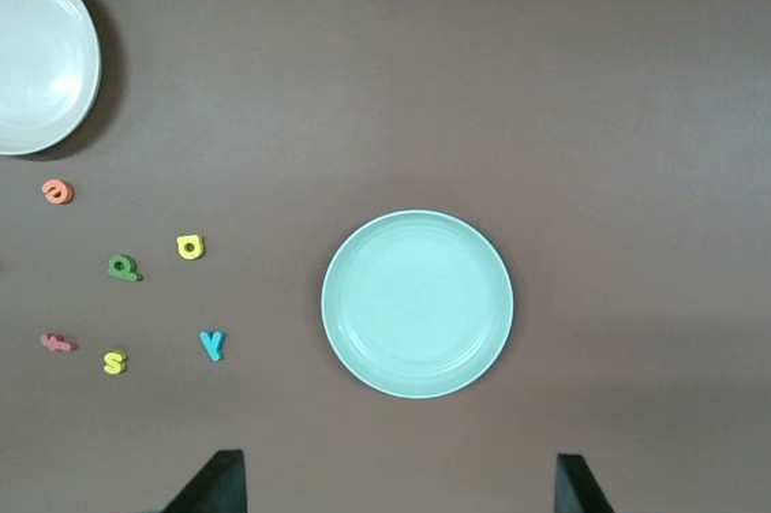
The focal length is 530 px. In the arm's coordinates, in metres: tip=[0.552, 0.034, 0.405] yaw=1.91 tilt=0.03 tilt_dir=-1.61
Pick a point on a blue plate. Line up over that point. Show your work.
Blue plate: pixel (416, 292)
Where the gripper would land: (437, 290)
Offset right in the picture ≈ -0.022 m
Offset up in the picture ≈ -0.003 m
Picture right, in the arm's axes = (cos(yaw), sin(yaw)) = (cos(1.91), sin(1.91)) = (-0.333, 0.943)
Picture up, in the arm's axes = (-sin(yaw), cos(yaw)) = (-0.943, -0.333)
Move = offset right × picture right + offset up × picture up = -0.022 × (-0.333, 0.943) + (-0.003) × (-0.943, -0.333) = (0.010, -0.020) m
Goal = tip + move = (0.552, 0.034) + (0.010, -0.020) = (0.562, 0.014) m
Distance to move = √(0.010² + (-0.020)²) = 0.022 m
Lined up before the move (within 0.02 m)? 0.022 ≥ 0.02, so no
